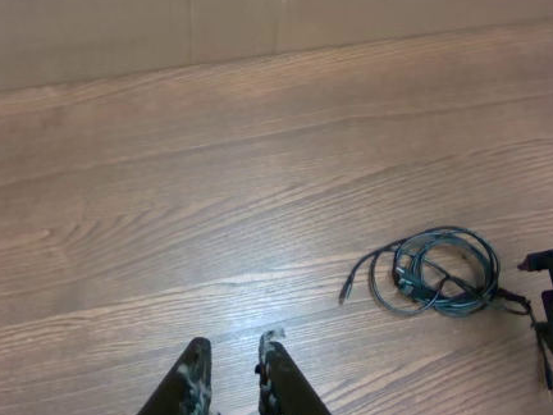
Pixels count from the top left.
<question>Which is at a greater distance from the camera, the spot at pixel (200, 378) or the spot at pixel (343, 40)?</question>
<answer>spot at pixel (343, 40)</answer>
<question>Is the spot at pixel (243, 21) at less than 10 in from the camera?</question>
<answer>no</answer>
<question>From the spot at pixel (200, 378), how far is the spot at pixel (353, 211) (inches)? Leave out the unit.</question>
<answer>22.9</answer>
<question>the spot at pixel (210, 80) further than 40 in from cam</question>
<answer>no</answer>
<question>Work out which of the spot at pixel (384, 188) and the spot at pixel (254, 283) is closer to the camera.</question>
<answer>spot at pixel (254, 283)</answer>
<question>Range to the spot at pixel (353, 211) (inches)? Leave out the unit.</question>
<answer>25.2</answer>
